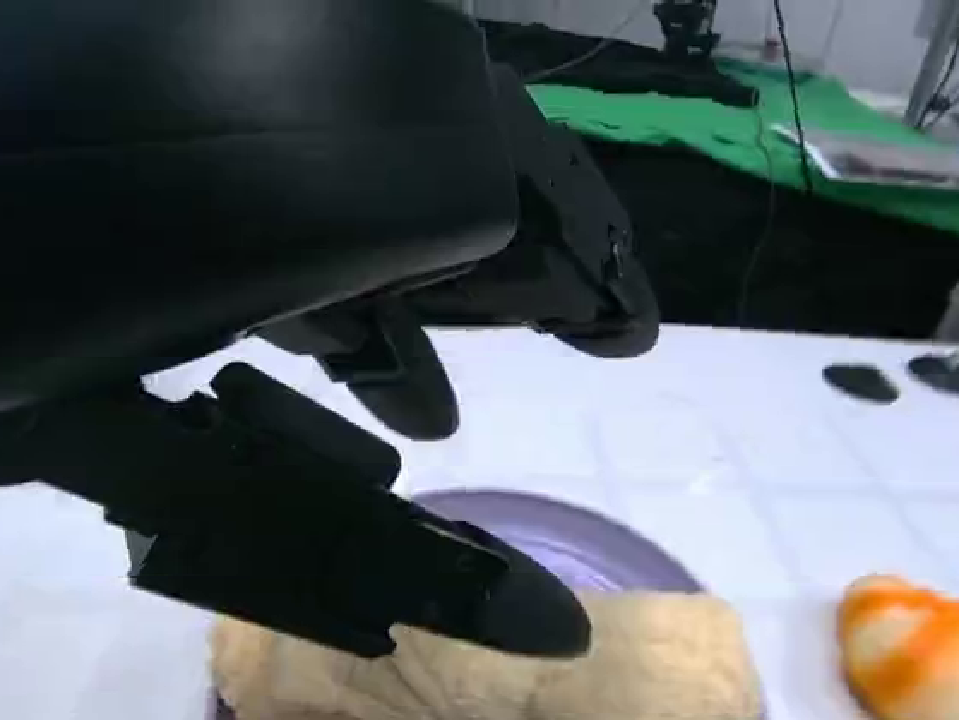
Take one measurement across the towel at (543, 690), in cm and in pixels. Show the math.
True size ≈ 17.7 cm
Edges: (218, 690), (759, 690)
Size in pixels = 759 − 218 = 541 px
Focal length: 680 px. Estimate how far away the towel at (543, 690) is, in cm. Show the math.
Distance = focal length × true size ÷ size in pixels = 680 × 17.7 ÷ 541 = 22.2 cm
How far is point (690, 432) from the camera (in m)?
0.446
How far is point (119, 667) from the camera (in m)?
0.261
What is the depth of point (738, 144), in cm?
78.2
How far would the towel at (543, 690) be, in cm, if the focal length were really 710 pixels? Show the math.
Distance = focal length × true size ÷ size in pixels = 710 × 17.7 ÷ 541 = 23.2 cm
